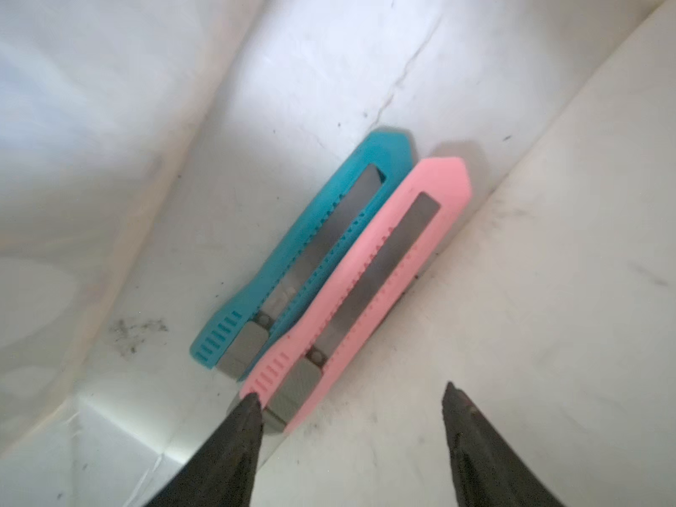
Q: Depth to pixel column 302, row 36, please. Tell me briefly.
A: Pixel column 302, row 36 sits about 0.107 meters away.
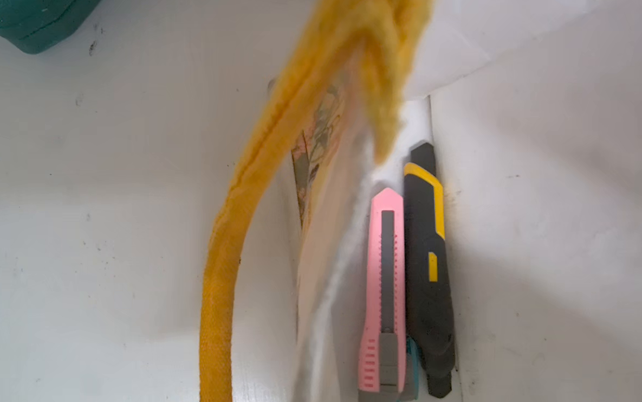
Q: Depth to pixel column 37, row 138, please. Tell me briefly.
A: Pixel column 37, row 138 sits about 0.227 meters away.
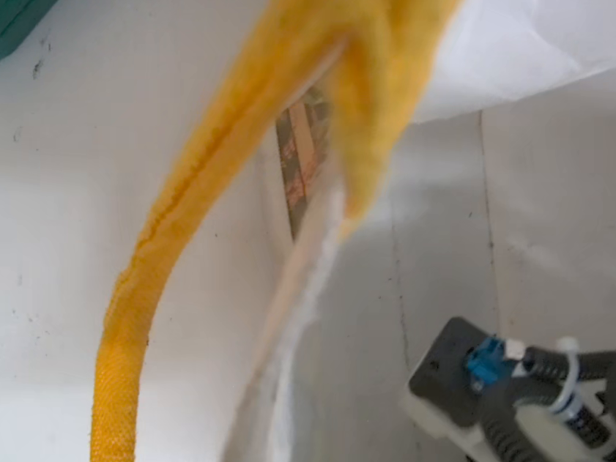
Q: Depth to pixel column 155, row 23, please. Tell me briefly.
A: Pixel column 155, row 23 sits about 0.283 meters away.
